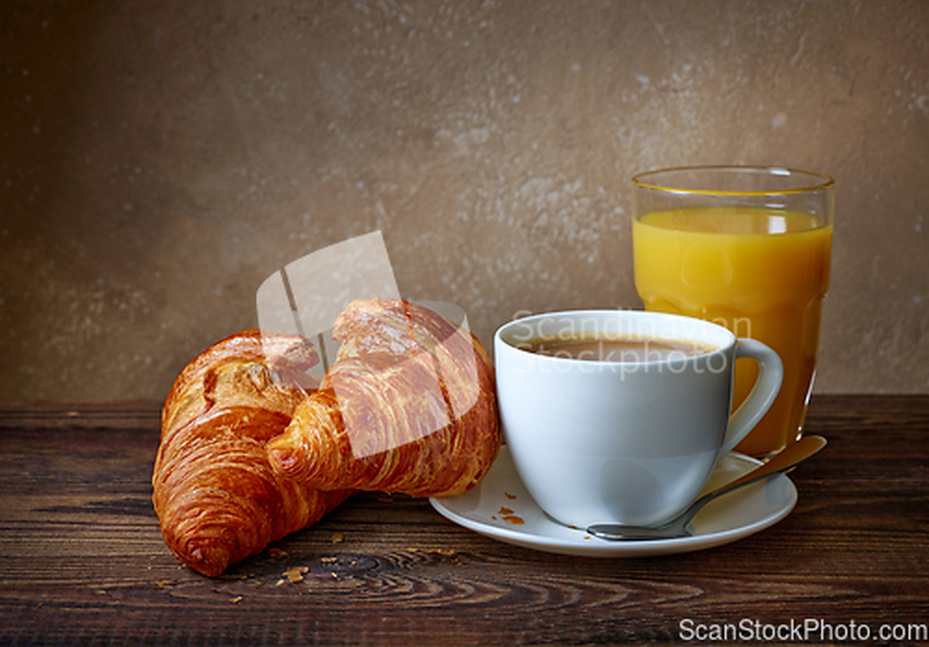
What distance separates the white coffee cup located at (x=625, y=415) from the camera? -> Depth: 46.1 cm.
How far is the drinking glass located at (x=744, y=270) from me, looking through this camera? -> 55.0 cm or so.
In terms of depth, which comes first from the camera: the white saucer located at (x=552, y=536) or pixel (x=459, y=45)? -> It's the white saucer located at (x=552, y=536).
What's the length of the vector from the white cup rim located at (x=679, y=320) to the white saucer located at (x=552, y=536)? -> Estimated: 10.9 cm.
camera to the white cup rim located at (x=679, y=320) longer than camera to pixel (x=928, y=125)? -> Nope
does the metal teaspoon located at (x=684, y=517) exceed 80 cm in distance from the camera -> Nope
